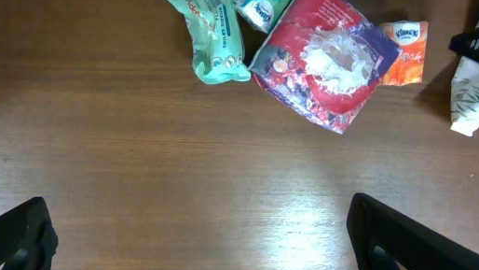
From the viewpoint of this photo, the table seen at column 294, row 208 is 16 in away.
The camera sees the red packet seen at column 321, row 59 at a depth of 12 in.
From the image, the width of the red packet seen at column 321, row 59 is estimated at 5 in.
